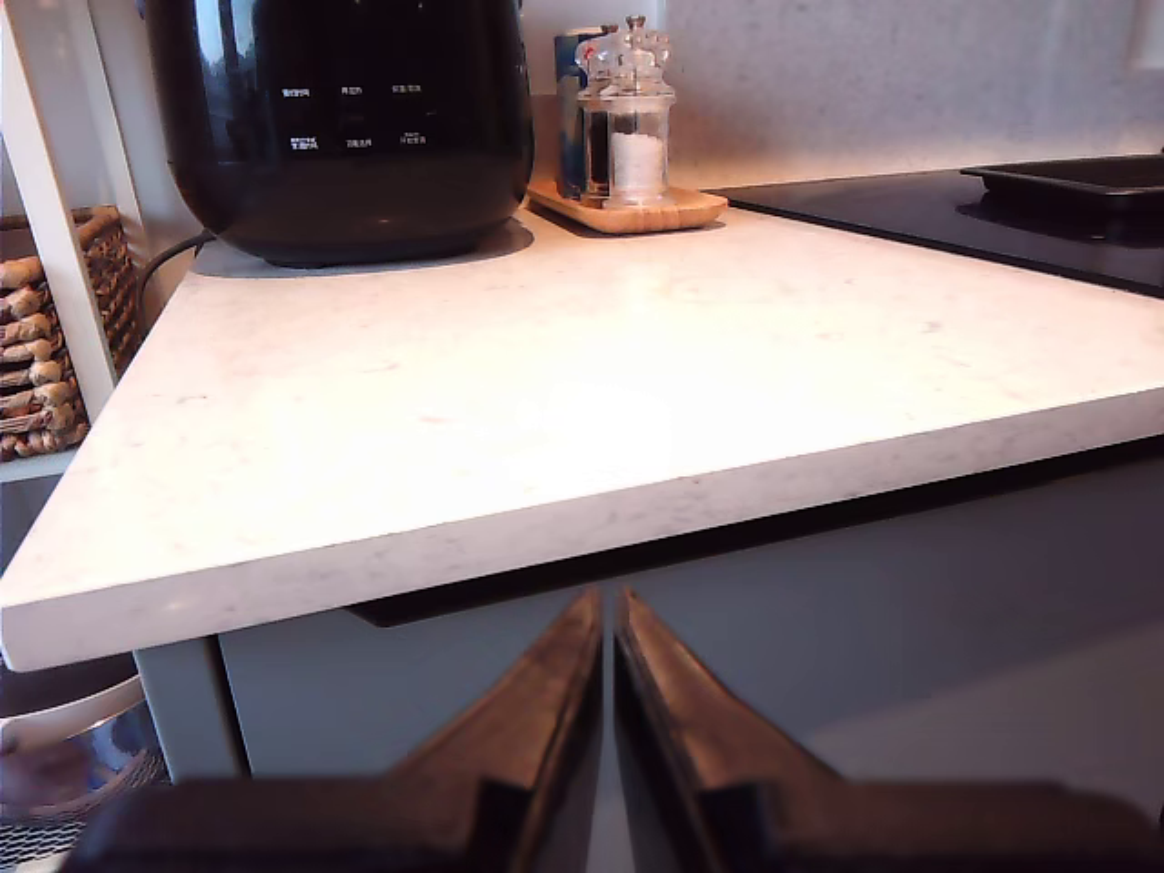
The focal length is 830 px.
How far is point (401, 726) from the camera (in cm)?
24.1
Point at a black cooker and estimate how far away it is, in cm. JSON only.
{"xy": [337, 119], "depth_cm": 49.2}
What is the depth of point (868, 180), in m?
0.923
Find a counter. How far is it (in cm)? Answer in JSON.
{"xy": [601, 401], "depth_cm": 29.4}
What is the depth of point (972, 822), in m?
0.054
